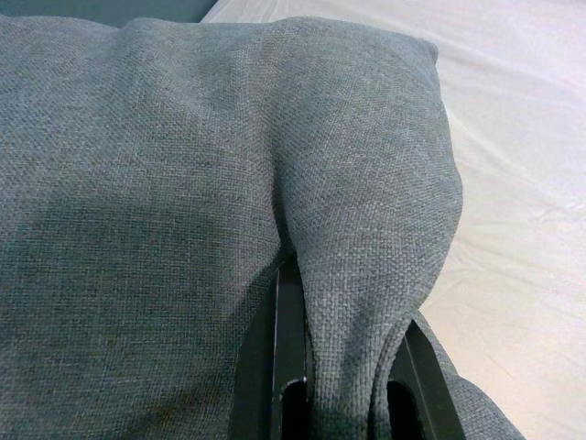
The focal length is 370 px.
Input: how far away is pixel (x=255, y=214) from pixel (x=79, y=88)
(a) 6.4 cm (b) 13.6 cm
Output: a
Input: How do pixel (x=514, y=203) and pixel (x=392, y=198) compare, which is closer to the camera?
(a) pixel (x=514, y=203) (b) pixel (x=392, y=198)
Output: b
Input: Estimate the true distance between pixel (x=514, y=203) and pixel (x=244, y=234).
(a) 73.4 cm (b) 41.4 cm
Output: b
